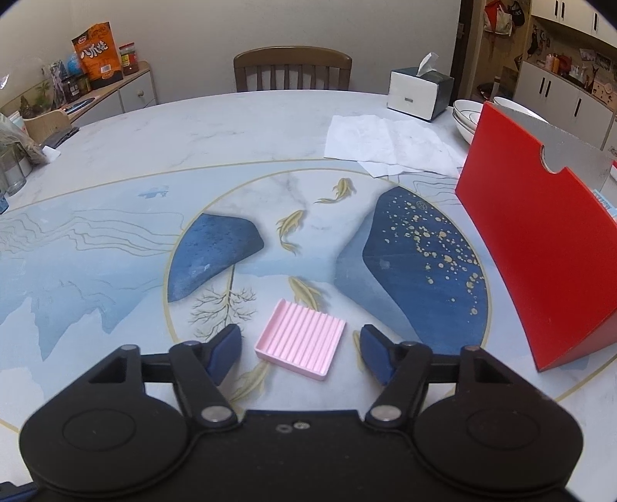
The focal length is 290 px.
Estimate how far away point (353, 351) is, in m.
0.161
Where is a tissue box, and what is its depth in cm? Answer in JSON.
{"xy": [420, 92], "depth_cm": 38.4}
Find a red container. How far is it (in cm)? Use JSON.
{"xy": [532, 263], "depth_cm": 15.8}
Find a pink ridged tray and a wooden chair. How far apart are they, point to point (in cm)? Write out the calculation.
Pink ridged tray: at (299, 342), depth ≈ 15.9 cm
Wooden chair: at (292, 56), depth ≈ 88.4 cm
Difference in the image plane ≈ 83.1 cm
Depth difference = 88.4 - 15.9 = 72.5 cm
Total distance = √(difference in the image plane² + depth difference²) = √(83.1² + 72.5²) = 110.3 cm
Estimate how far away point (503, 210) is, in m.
0.192
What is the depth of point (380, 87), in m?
1.028
